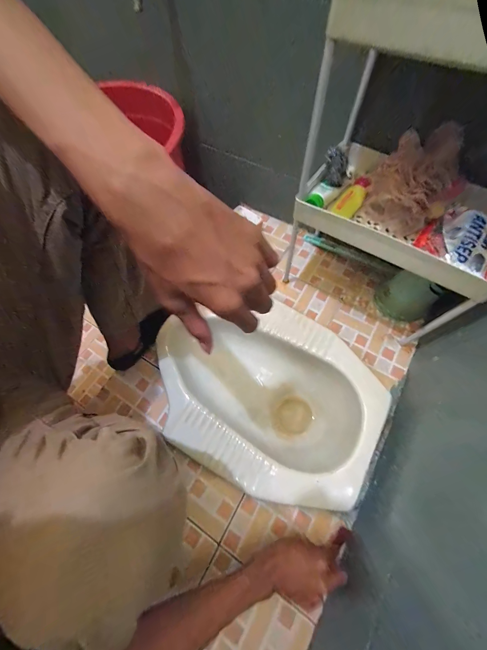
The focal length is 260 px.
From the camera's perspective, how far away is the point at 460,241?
441mm

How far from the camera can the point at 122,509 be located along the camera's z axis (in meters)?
0.159

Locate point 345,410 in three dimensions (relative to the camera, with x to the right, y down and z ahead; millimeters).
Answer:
(222, 182, 573)

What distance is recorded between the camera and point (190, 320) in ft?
0.706

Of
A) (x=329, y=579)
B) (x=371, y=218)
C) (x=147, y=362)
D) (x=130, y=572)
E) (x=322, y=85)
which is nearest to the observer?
(x=130, y=572)

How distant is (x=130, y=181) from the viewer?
0.149 metres

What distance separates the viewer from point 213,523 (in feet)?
1.697

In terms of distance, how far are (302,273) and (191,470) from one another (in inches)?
22.01

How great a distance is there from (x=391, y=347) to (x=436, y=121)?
1.452 feet

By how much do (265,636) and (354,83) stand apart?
0.943 meters

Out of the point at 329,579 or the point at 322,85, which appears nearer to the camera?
the point at 322,85

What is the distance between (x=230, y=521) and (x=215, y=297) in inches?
20.75

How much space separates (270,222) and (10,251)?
2.166 feet

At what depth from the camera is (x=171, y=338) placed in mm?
628

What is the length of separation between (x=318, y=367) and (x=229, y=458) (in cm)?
28.0

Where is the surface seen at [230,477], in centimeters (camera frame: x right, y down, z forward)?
(-2.5, 29.2, 50.6)

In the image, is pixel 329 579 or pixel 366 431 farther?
pixel 366 431

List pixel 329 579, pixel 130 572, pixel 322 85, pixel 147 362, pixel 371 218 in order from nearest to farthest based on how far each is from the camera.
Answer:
pixel 130 572
pixel 322 85
pixel 329 579
pixel 371 218
pixel 147 362

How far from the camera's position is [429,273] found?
0.444m

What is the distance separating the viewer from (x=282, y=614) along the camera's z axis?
46.3cm

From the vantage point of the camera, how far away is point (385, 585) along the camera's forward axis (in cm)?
47.3

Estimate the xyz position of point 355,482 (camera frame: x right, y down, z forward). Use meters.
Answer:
(0.207, 0.288, 0.492)

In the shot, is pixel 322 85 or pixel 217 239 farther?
pixel 322 85
